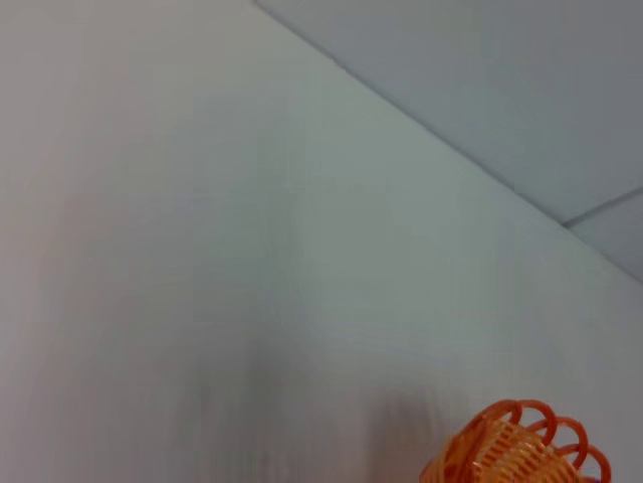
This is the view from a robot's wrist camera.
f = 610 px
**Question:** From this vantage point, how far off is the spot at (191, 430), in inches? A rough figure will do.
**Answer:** 8 in.

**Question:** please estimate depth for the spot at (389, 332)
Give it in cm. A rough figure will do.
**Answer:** 30 cm.

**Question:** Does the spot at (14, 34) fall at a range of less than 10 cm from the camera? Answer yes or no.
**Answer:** No.

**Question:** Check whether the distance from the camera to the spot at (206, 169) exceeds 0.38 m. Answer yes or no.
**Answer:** No.

